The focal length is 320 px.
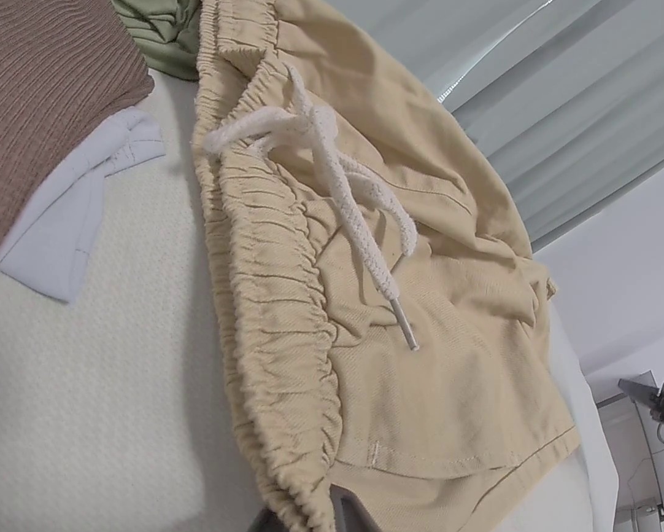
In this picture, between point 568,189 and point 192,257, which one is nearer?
point 192,257

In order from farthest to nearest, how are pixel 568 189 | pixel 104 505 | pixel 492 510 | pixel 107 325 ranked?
pixel 568 189, pixel 492 510, pixel 107 325, pixel 104 505

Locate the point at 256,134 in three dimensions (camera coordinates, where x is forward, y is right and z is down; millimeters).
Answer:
(114, -27, -49)

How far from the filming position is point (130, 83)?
9.9 centimetres

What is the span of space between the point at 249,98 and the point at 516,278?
0.800 ft

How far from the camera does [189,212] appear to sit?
0.10 metres

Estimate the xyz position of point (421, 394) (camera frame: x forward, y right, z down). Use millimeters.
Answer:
(116, 36, 49)

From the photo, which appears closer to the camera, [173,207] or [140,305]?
[140,305]

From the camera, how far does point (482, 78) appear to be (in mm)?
1171

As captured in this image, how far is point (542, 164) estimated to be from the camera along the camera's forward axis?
1.52 metres

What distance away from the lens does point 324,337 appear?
88mm

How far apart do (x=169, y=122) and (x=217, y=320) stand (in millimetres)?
92

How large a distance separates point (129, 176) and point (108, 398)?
0.235ft

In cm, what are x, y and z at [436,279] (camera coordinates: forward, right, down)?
(20.9, 6.9, 0.8)

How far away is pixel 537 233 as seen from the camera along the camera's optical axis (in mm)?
1897

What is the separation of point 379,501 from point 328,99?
6.86 inches

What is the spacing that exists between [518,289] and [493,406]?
0.13 metres

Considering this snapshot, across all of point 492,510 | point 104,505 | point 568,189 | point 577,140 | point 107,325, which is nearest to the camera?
point 104,505

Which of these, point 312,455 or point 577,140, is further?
point 577,140

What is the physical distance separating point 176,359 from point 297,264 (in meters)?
0.04

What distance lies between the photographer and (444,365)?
0.485 ft

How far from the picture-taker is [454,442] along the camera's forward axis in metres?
0.12

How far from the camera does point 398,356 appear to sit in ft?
0.36
